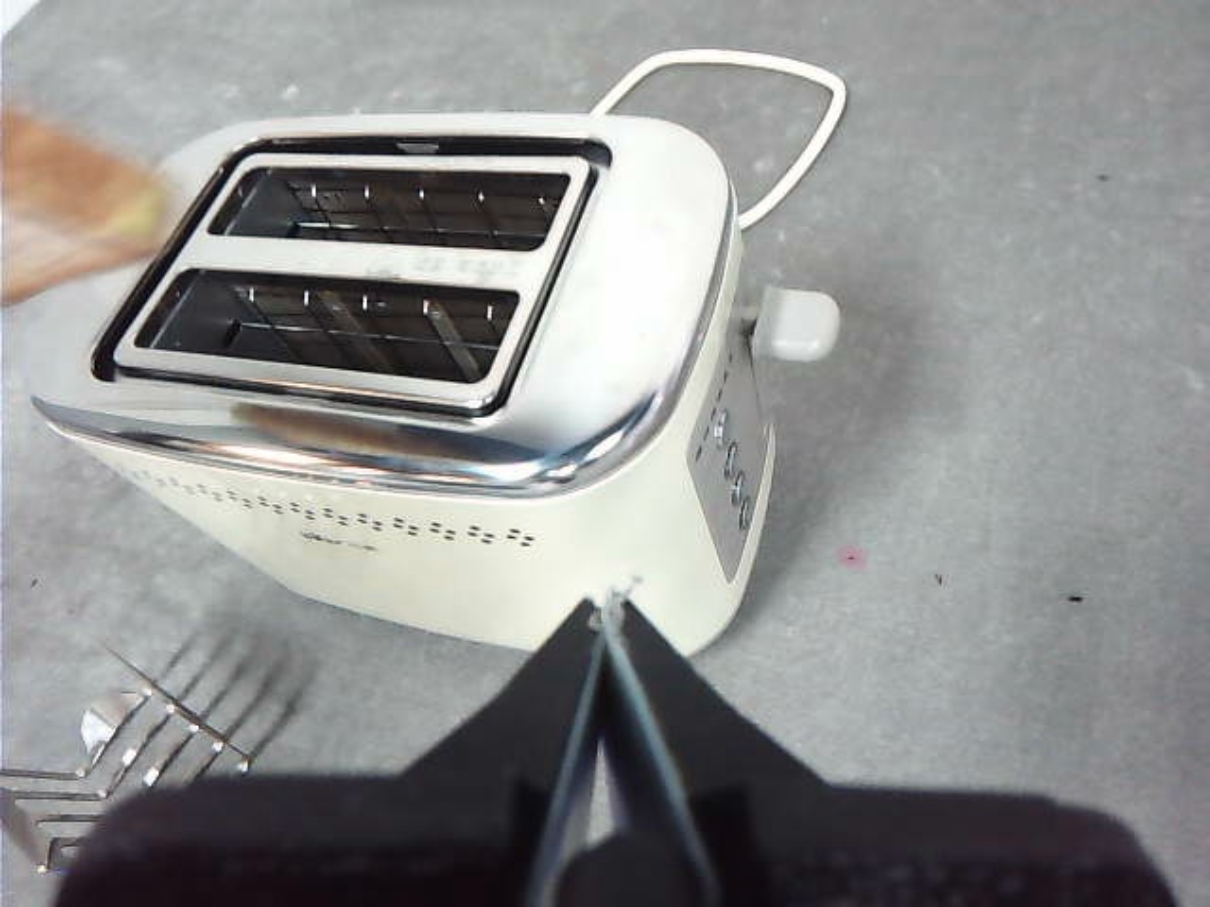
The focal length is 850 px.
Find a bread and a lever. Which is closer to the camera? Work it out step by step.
Bread: at (65, 216), depth ≈ 20.1 cm
Lever: at (795, 324), depth ≈ 30.7 cm
Comparison: 20.1 < 30.7
Closer to the camera: bread
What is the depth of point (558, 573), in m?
0.289
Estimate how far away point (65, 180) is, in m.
0.205
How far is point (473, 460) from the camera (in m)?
0.243
